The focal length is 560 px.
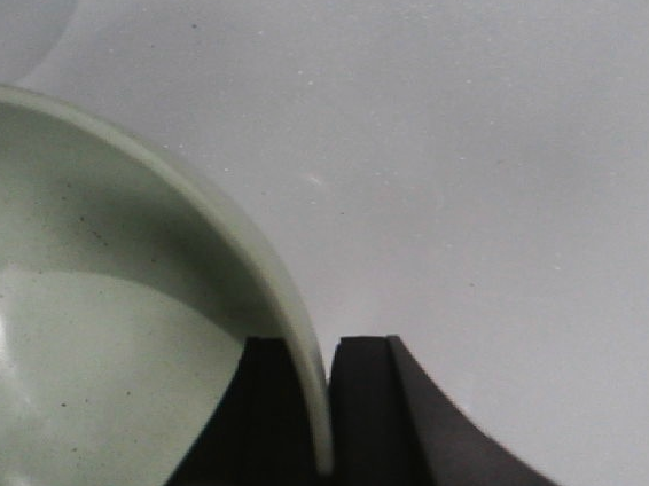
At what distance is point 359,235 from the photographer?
20.8cm

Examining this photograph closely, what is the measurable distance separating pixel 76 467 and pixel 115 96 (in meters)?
0.132

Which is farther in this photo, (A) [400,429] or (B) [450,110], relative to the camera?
(B) [450,110]

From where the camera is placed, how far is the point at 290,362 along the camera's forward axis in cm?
10.3

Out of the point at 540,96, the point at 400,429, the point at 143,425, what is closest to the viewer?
the point at 400,429

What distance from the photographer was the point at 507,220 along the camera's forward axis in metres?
0.202

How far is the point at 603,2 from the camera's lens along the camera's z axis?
19.4cm

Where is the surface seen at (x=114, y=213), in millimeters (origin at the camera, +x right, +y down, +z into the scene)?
(-55, -8, 147)

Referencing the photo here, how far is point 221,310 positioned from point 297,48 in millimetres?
106

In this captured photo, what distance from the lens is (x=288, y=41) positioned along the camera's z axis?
0.206m

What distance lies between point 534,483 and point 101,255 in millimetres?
121

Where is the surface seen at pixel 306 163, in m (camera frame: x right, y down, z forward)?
(-0.007, -0.030, 0.208)

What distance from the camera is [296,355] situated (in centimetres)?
10.8

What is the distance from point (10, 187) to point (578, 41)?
0.183 metres

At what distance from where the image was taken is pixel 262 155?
209 millimetres

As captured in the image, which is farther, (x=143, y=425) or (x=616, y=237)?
(x=616, y=237)

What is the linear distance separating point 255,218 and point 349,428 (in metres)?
0.131

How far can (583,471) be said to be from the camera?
206mm

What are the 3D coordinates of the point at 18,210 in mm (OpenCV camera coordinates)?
(-80, -9, 147)

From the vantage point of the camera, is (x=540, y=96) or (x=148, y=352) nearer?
(x=148, y=352)

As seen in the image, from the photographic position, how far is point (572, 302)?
0.663 ft

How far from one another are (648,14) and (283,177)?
136 mm

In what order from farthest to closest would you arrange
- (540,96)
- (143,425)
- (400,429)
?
(540,96), (143,425), (400,429)
